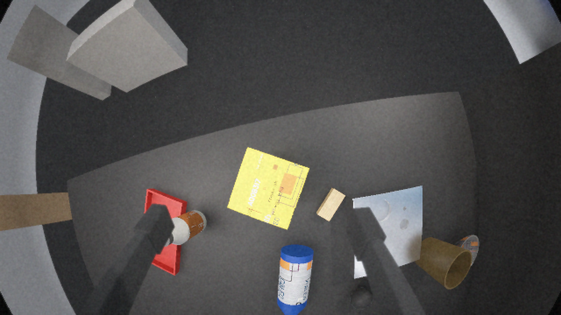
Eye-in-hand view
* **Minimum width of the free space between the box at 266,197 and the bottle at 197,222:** 0.132 metres
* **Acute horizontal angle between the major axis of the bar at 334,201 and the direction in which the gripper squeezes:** 58 deg
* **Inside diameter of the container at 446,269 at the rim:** 0.089 metres
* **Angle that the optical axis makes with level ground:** 85 deg
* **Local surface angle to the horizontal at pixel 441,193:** 0 deg
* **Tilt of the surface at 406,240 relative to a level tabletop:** 0 deg
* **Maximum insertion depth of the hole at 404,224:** 0.011 metres
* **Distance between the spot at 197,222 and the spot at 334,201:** 0.284 metres
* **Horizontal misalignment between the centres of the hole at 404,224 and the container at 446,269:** 0.167 metres
